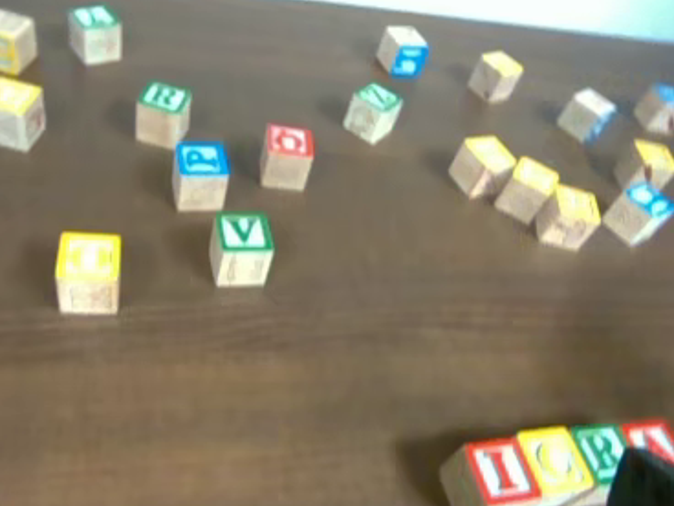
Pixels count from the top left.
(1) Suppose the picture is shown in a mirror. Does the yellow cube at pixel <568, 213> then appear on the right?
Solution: No
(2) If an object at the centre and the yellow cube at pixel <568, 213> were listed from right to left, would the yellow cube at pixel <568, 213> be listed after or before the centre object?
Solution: Before
